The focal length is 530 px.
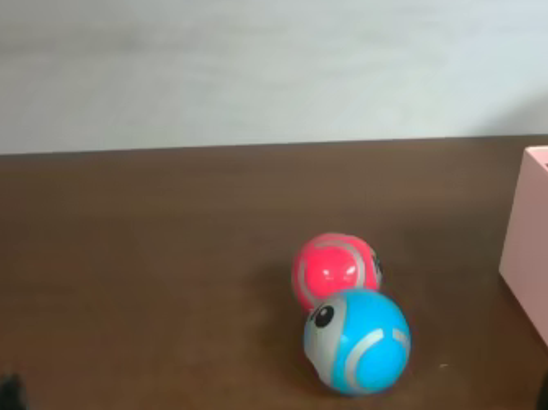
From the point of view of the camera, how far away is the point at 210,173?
56.5cm

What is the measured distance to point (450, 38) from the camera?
0.571m

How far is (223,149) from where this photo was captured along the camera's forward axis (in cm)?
62.1

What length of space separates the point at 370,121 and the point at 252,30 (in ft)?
0.555

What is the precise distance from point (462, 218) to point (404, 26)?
0.227 meters

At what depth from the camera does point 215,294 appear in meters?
0.390

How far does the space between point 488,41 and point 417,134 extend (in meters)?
0.126

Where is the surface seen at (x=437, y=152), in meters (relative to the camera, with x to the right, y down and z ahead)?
(0.184, -0.059, 0.592)

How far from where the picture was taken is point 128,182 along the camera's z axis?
0.557 metres

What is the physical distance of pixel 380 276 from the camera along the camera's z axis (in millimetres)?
337

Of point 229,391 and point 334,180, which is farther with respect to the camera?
point 334,180

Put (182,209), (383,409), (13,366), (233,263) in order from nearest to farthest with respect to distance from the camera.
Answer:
(383,409) → (13,366) → (233,263) → (182,209)

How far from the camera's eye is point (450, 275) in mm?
396

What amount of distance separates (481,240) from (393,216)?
3.10 inches

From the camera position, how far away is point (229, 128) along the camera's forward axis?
623 millimetres

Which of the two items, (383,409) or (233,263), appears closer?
(383,409)

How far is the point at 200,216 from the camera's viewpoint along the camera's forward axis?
1.606ft

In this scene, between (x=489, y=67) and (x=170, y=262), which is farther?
(x=489, y=67)

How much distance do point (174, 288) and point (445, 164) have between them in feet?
1.070

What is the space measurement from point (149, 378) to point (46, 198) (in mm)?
281

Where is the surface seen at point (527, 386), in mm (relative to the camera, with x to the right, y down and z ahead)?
(148, 106, 302)

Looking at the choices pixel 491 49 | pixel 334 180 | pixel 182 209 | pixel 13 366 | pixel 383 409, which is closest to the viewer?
pixel 383 409

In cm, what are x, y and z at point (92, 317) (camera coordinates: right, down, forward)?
(-12.6, 7.9, 37.2)
